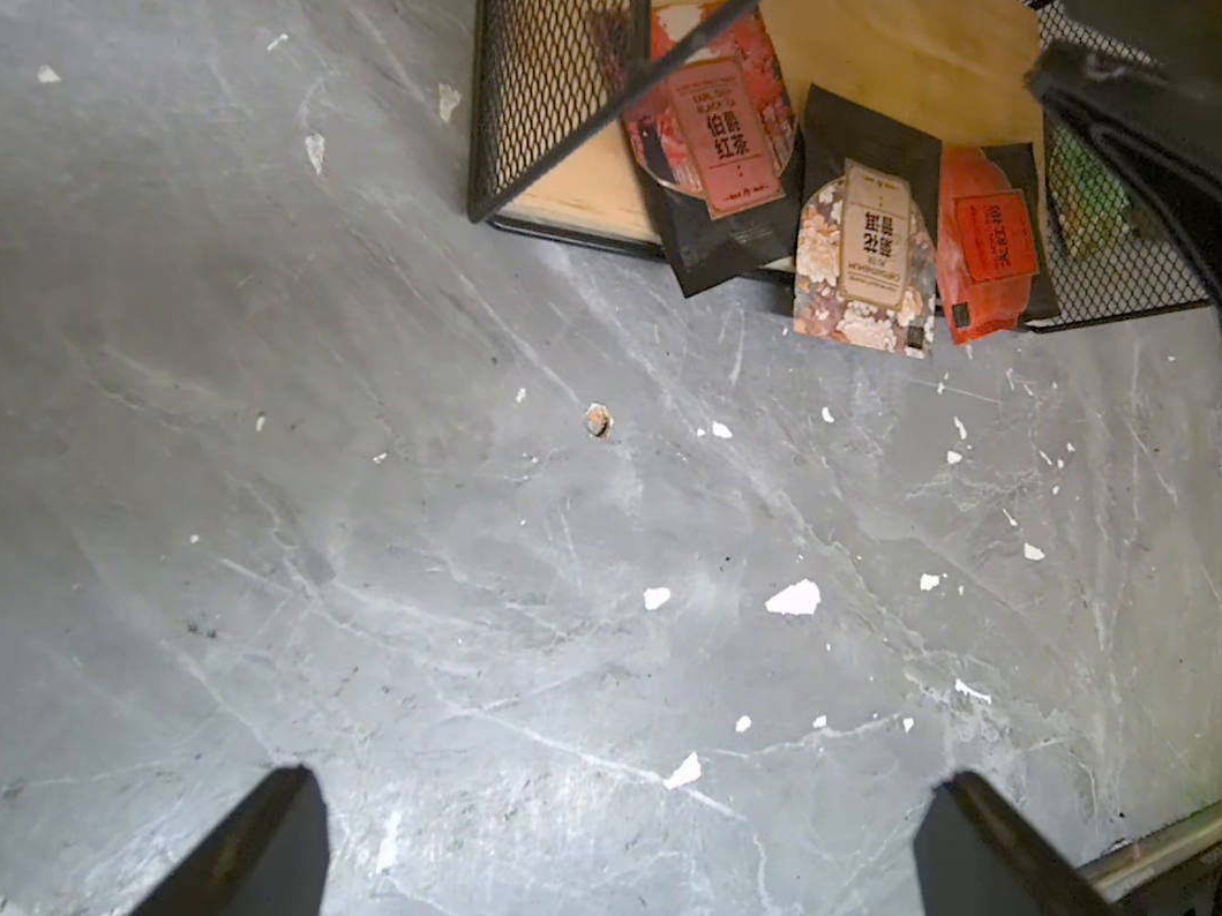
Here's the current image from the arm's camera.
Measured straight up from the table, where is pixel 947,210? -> 1.9 centimeters
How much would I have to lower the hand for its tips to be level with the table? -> 13.1 centimeters
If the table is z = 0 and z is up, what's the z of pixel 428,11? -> 0.0 centimeters
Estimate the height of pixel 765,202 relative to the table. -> 2.1 centimeters
